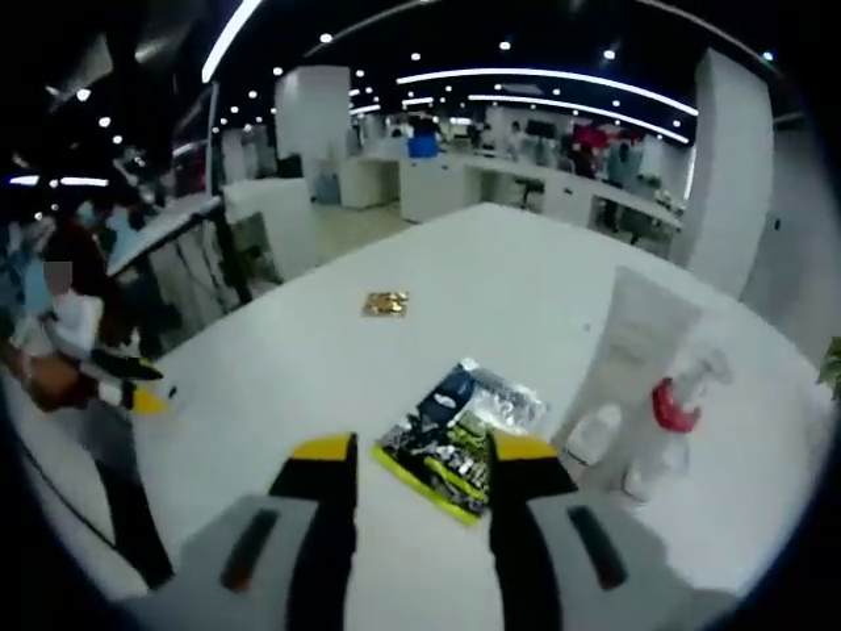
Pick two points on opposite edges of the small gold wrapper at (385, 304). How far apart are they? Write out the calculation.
True size: about 6.6 cm
Opposite edges: (364, 304), (406, 304)
Size in pixels = 406 - 364 = 42 px
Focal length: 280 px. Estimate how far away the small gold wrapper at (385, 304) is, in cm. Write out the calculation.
Depth = focal length * true size / size in pixels = 280 * 6.6 / 42 = 44.0 cm
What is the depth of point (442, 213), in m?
2.63
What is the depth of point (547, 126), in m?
3.90
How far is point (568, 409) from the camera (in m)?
0.26
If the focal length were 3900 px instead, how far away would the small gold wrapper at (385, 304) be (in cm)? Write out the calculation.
Depth = focal length * true size / size in pixels = 3900 * 6.6 / 42 = 612.9 cm
